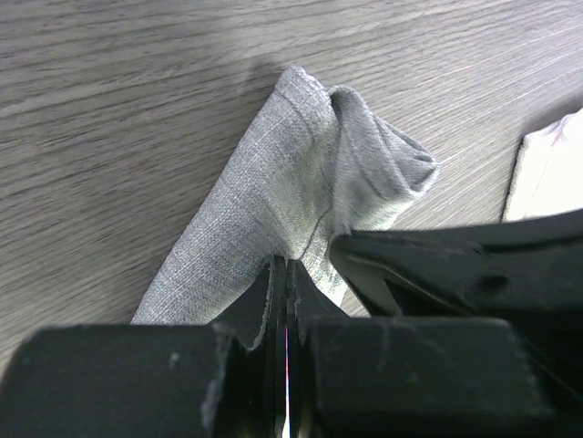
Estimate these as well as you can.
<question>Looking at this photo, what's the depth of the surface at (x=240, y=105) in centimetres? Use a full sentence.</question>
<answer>Relative to the camera, the surface at (x=240, y=105) sits at a depth of 12.6 cm.</answer>
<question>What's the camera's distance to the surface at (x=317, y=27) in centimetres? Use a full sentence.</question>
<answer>From the viewpoint of this photo, the surface at (x=317, y=27) is 13.4 cm away.</answer>
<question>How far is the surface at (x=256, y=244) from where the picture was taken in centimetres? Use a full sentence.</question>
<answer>The distance from the camera to the surface at (x=256, y=244) is 13.2 cm.</answer>
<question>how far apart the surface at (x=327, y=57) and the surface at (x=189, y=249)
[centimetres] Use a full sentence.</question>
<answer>The estimated distance from the surface at (x=189, y=249) to the surface at (x=327, y=57) is 9.2 cm.</answer>
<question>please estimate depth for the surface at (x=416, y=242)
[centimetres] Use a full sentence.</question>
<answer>The distance from the camera to the surface at (x=416, y=242) is 10.6 cm.</answer>
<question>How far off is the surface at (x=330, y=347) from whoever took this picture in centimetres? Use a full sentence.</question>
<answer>Seen from the camera, the surface at (x=330, y=347) lies at a depth of 3.3 cm.</answer>
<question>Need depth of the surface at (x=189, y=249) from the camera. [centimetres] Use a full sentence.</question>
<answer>From the viewpoint of this photo, the surface at (x=189, y=249) is 12.3 cm away.</answer>
